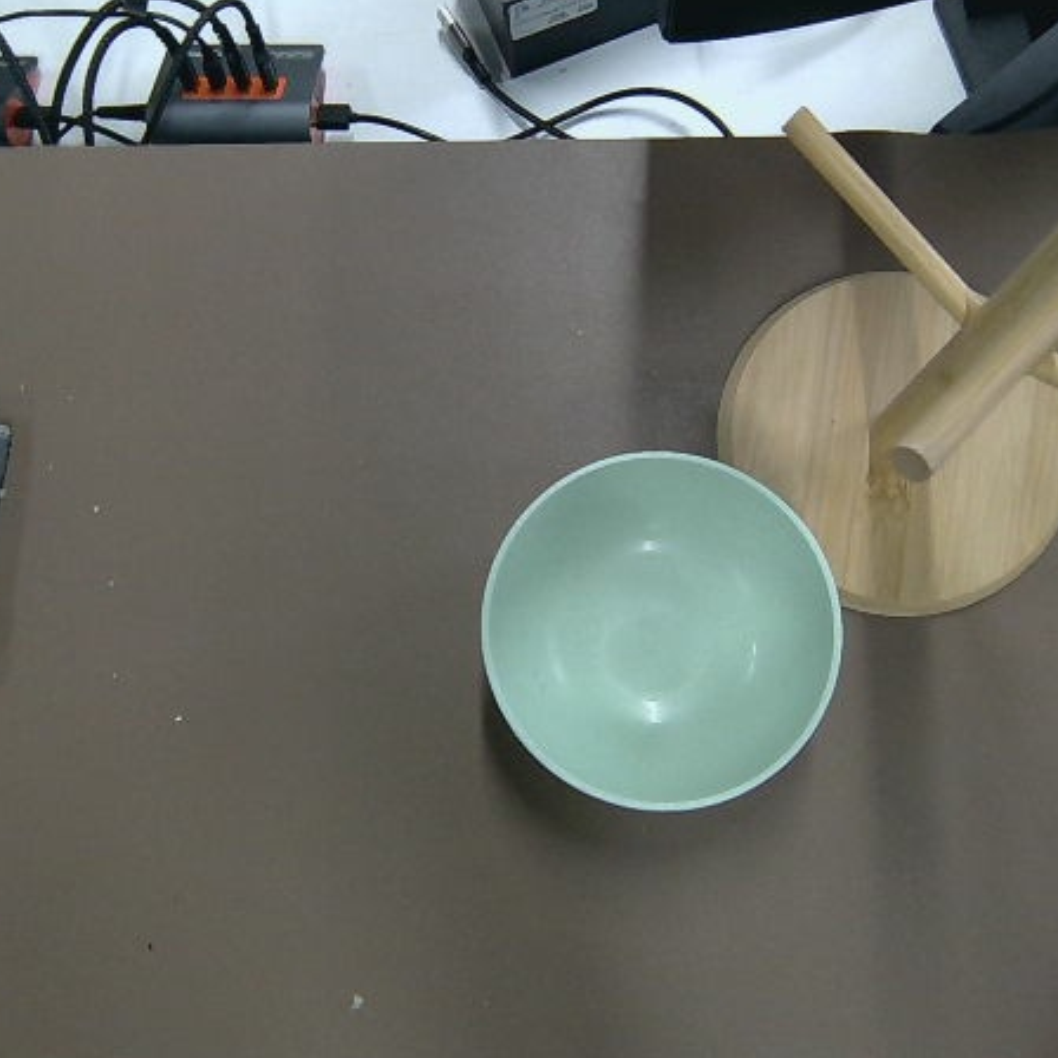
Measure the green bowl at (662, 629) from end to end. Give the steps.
Actual size: about 13.4 cm
Edge pixels: (482, 631), (839, 631)
Size in the image = 839 - 482 = 357 px
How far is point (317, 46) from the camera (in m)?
0.630
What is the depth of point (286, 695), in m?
0.470
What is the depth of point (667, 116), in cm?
62.0
